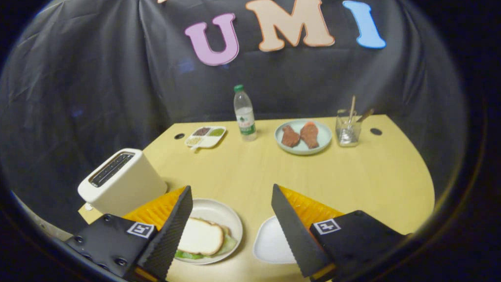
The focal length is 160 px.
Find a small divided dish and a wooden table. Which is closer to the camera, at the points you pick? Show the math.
Small divided dish: at (206, 136), depth: about 67.7 cm
Wooden table: at (357, 180), depth: about 31.8 cm
Comparison: 31.8 < 67.7
Closer to the camera: wooden table
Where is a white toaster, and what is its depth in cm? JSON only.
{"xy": [122, 183], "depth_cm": 27.4}
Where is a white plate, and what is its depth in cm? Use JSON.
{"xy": [230, 217], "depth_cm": 30.0}
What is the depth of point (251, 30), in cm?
57.0
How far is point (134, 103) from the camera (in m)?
0.820
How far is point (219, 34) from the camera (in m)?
0.626
